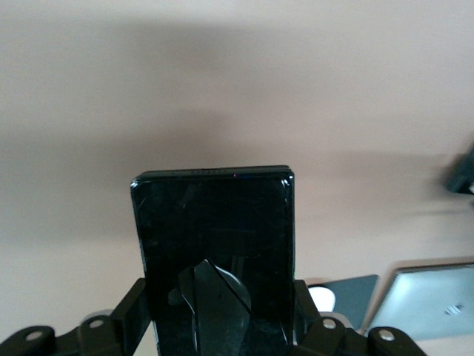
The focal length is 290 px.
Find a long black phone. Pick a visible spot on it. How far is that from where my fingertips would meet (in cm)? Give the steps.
Where the fingertips would meet: pixel (221, 289), depth ≈ 16.4 cm
Long black phone: pixel (216, 228), depth ≈ 12.9 cm
Forward = object depth - fingertip depth = 12.9 - 16.4 = -3.5 cm
Right of the fingertips ≈ 0.0 cm
Down from the fingertips ≈ -4.1 cm
Total distance = √(forward² + right² + down²) = √((-3.5)² + 0.0² + (-4.1)²) = 5.4 cm
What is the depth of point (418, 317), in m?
0.517
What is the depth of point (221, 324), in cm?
14.0
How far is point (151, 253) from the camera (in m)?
0.135
